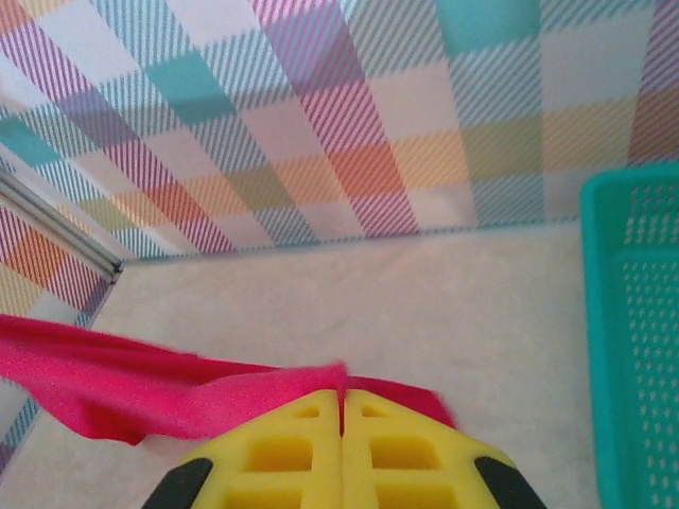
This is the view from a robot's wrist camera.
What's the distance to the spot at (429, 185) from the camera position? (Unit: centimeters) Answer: 56.6cm
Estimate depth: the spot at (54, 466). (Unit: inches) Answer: 24.7in
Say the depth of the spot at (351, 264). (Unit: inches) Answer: 25.5in
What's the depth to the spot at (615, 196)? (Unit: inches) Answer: 17.5in
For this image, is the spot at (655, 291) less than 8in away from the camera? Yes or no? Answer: No
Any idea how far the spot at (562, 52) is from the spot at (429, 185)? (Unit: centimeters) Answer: 21.6cm
